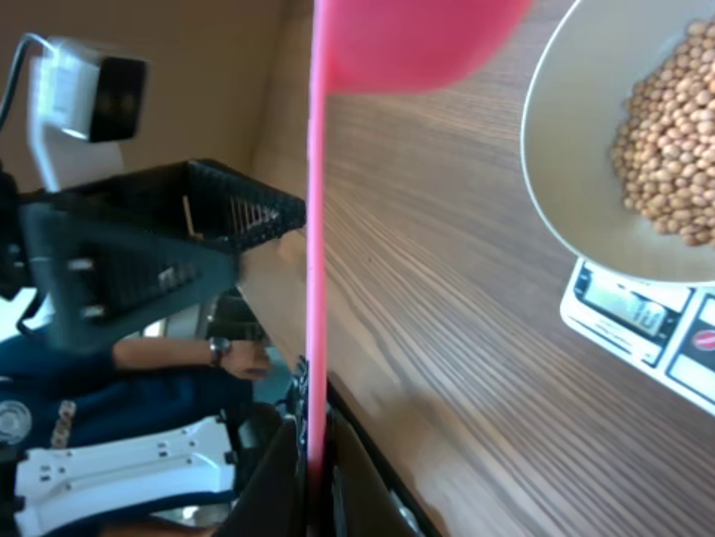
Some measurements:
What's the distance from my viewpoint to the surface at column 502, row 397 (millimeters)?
Around 418 mm.
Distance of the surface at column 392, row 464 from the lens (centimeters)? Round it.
I'd estimate 54 cm.
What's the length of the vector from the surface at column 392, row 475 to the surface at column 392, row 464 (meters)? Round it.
0.01 m
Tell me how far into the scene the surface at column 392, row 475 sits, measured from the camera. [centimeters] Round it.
About 54 cm.
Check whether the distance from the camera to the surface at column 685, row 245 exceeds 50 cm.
No.
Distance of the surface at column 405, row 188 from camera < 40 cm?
No.
